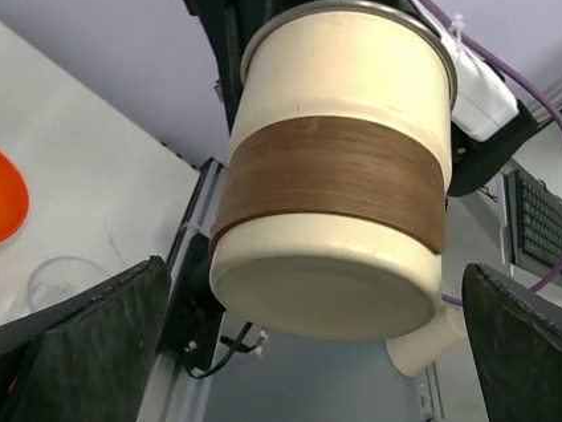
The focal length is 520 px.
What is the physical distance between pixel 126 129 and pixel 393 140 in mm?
700

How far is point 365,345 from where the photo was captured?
0.88 m

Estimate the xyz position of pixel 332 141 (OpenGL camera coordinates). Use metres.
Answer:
(0.013, 0.018, -0.132)

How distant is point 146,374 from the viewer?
0.459ft

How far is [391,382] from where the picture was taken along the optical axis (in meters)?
0.87

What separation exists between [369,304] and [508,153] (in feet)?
1.42

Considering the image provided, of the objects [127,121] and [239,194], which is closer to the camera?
[239,194]

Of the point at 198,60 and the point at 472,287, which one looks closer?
the point at 472,287

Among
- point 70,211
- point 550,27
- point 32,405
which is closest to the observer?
point 32,405

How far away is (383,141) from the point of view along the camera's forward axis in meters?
0.13

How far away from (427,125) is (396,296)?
0.160 feet

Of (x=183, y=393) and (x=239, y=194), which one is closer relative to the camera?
(x=239, y=194)

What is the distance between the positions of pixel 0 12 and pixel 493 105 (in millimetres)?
684

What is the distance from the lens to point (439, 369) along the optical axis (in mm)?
998

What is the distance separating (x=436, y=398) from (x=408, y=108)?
35.86 inches

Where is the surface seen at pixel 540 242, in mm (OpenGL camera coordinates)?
(385, -46, -735)

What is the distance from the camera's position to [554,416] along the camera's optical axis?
8.2cm

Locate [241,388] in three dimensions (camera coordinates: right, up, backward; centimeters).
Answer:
(-4.6, -21.4, -63.4)

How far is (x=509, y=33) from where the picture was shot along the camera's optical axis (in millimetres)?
735

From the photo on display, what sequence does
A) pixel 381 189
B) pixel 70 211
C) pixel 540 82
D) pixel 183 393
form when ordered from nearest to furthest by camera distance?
pixel 381 189
pixel 183 393
pixel 70 211
pixel 540 82

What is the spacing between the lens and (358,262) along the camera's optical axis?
0.397 ft

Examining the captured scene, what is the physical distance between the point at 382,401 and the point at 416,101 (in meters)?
0.76

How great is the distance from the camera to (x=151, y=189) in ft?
2.43
